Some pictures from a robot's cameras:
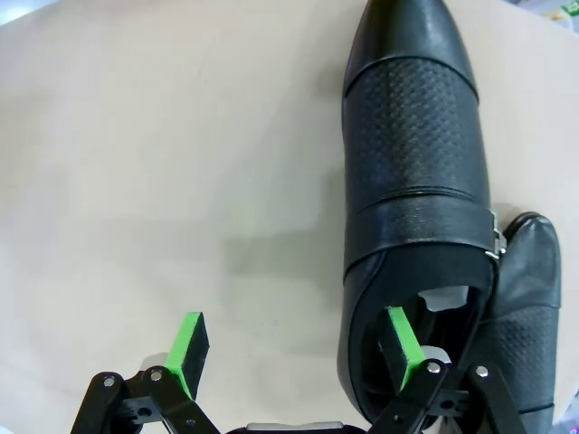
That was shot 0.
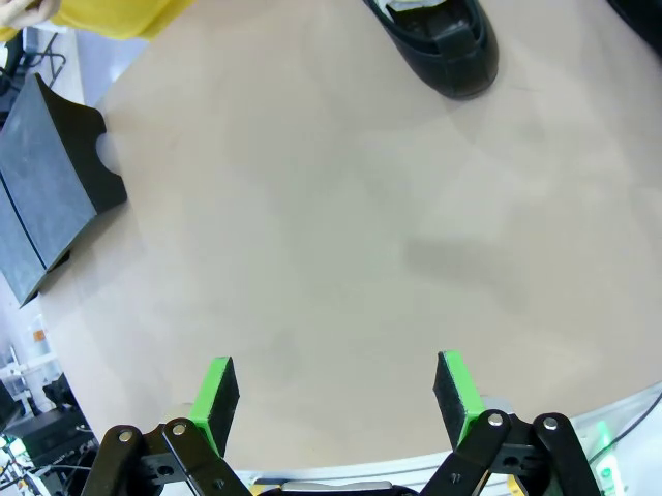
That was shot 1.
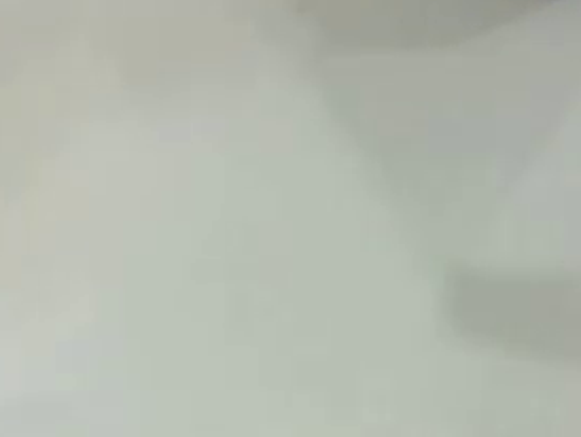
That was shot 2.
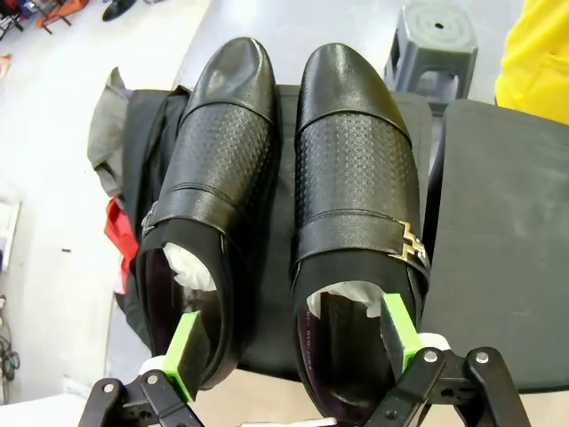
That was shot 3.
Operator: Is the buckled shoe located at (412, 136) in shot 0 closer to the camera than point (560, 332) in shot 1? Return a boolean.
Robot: True
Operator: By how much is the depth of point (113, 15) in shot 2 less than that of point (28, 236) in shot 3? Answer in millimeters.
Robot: 1222 mm.
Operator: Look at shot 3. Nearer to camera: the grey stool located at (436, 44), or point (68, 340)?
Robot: The grey stool located at (436, 44).
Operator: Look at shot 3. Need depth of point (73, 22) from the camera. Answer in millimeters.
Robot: 2097 mm.
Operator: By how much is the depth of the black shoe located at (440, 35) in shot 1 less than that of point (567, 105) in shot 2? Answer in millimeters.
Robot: 108 mm.
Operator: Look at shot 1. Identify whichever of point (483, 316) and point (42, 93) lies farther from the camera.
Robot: Point (42, 93).
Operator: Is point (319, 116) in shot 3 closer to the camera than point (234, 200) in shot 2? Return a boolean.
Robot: True
